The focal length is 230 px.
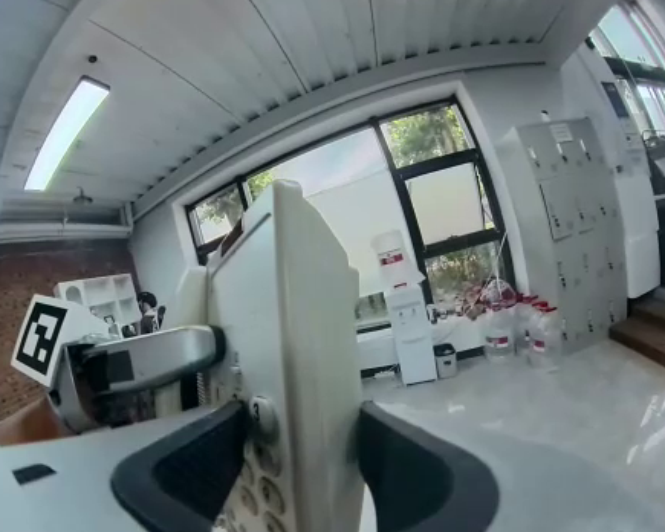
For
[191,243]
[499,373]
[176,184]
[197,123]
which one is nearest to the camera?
[499,373]

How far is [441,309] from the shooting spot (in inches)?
88.05

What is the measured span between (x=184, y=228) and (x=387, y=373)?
3.15 m

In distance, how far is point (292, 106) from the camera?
2.16 meters

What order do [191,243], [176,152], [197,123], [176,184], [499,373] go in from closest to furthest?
1. [499,373]
2. [197,123]
3. [176,152]
4. [176,184]
5. [191,243]

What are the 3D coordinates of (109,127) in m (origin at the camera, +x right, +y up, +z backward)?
(-1.884, 1.300, -1.320)

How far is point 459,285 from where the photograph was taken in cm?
239.2

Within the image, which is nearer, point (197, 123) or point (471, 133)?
point (197, 123)

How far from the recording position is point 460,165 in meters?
2.32

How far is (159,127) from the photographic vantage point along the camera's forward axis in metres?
1.70

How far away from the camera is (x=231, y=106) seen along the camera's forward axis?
6.250 ft

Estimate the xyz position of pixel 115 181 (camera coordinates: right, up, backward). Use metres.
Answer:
(-2.568, 1.121, -2.013)

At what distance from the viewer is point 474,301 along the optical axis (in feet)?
7.08

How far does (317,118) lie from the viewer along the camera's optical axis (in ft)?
7.33

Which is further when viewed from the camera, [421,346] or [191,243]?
[191,243]

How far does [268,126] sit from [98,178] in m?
2.05

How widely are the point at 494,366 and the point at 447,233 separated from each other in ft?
4.56

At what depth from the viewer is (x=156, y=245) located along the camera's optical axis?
9.017 ft

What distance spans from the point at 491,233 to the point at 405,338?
4.876ft

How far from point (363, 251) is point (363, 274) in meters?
0.26

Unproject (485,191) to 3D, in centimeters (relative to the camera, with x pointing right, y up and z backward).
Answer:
(163.9, 80.7, -226.1)

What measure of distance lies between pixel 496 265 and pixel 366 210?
5.001 ft
